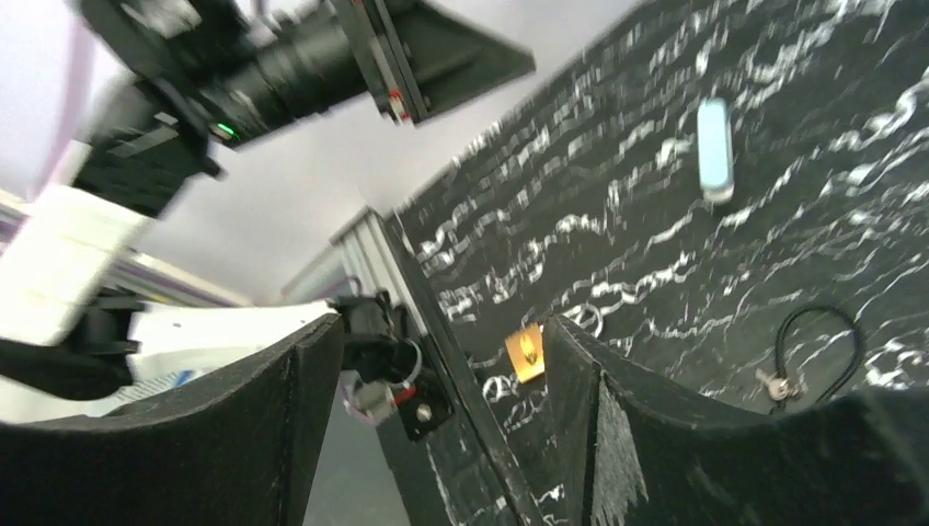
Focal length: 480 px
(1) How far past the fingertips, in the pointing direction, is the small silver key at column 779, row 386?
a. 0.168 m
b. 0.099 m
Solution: b. 0.099 m
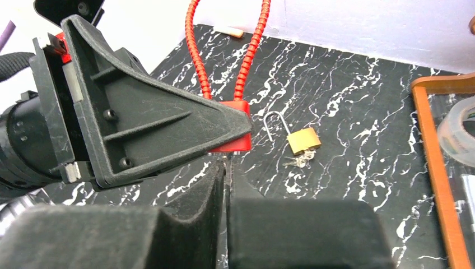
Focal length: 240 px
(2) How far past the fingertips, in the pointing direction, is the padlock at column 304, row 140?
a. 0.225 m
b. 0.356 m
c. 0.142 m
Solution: a. 0.225 m
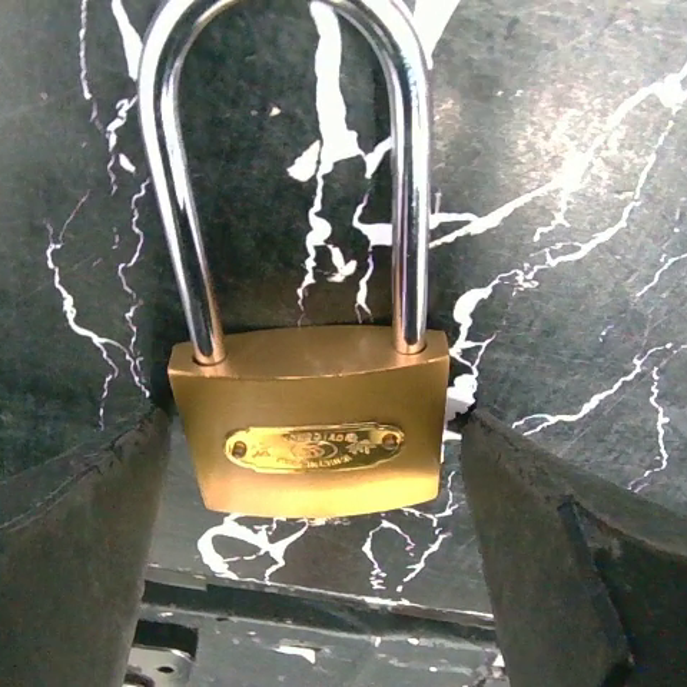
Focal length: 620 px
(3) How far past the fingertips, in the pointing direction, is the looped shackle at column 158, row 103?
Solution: 0.013 m
